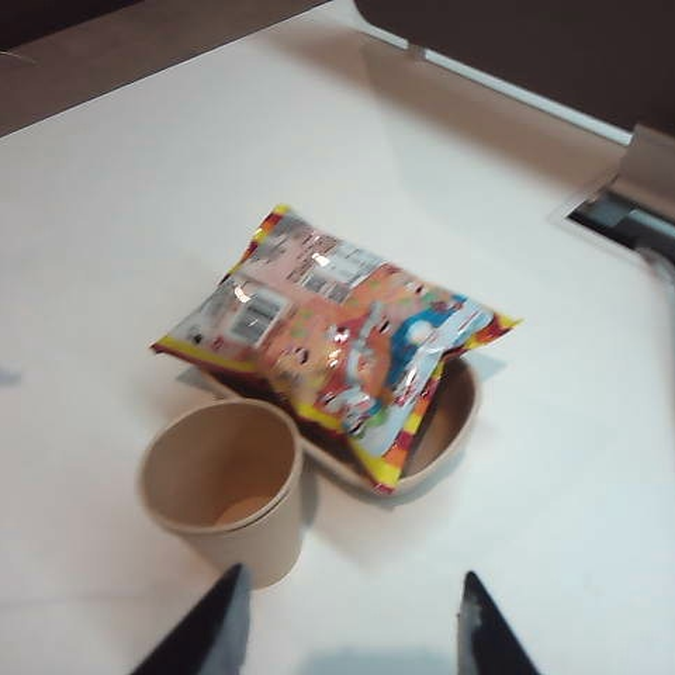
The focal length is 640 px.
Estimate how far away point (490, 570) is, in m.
0.375
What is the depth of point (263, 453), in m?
0.358
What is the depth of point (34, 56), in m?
2.557
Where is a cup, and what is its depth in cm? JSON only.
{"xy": [221, 471], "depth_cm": 36.7}
